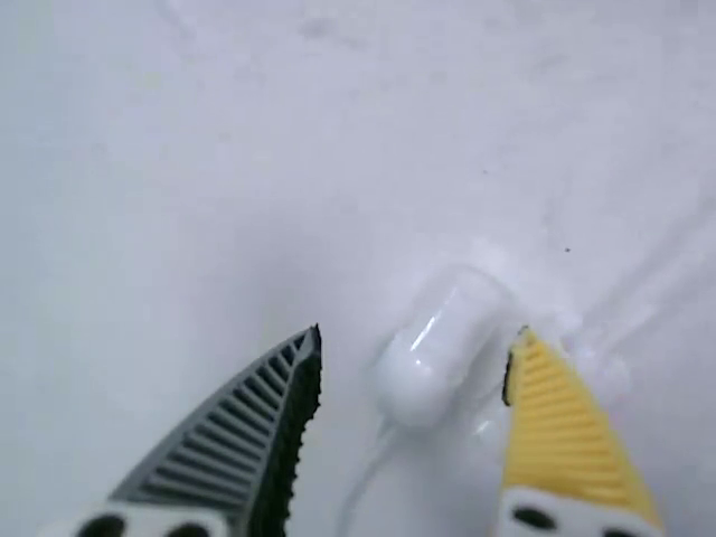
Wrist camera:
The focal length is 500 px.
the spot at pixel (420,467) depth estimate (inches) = 6.7
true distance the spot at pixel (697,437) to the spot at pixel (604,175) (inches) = 3.2
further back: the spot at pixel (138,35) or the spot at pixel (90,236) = spot at pixel (90,236)
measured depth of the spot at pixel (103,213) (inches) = 6.4
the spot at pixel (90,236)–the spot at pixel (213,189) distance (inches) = 2.0
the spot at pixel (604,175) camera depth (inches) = 4.7
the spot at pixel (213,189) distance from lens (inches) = 5.9
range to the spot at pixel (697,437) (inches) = 5.5
